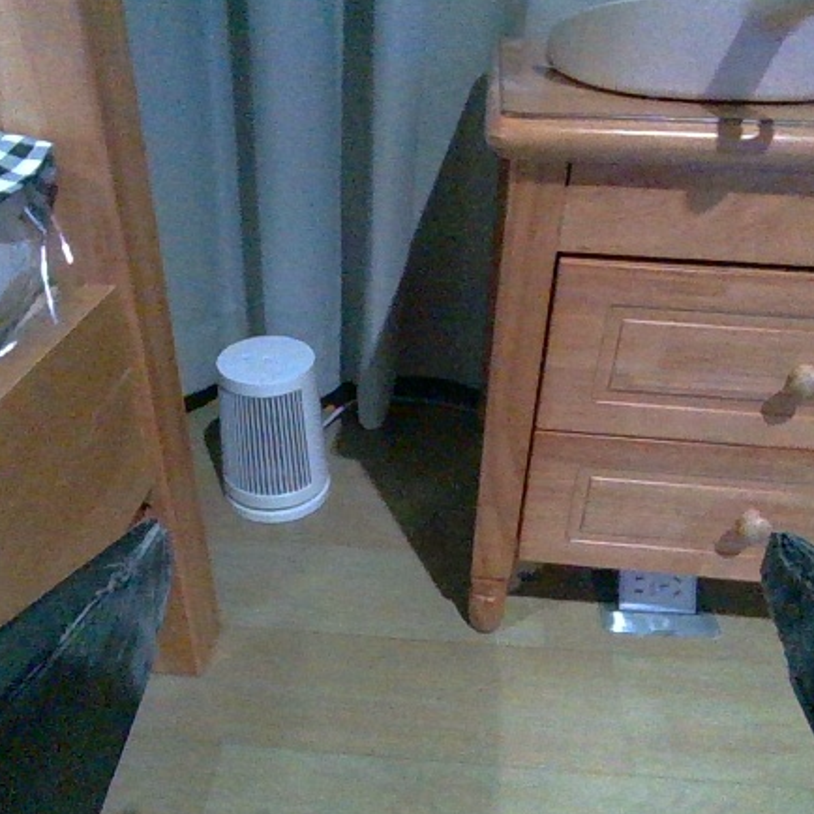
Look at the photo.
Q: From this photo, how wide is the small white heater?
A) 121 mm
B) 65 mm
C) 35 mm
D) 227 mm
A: A)
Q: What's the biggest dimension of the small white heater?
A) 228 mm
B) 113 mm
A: A)
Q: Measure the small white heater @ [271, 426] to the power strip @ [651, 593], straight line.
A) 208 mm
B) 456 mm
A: B)
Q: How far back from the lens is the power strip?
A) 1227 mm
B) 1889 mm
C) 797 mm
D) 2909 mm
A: C)
